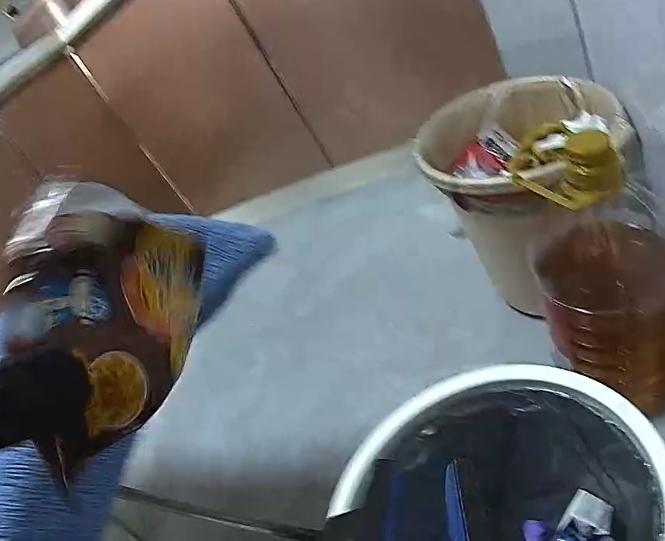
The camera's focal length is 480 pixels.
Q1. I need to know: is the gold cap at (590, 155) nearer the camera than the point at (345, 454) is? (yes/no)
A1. yes

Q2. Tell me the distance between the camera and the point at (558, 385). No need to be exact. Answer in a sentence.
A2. The depth of the point at (558, 385) is 12 inches.

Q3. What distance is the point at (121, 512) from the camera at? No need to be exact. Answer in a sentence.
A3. The picture puts the point at (121, 512) at a depth of 32 inches.

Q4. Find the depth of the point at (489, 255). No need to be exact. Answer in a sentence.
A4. The camera sees the point at (489, 255) at a depth of 24 inches.

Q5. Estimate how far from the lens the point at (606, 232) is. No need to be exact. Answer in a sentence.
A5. Measured from the camera, the point at (606, 232) is 17 inches away.

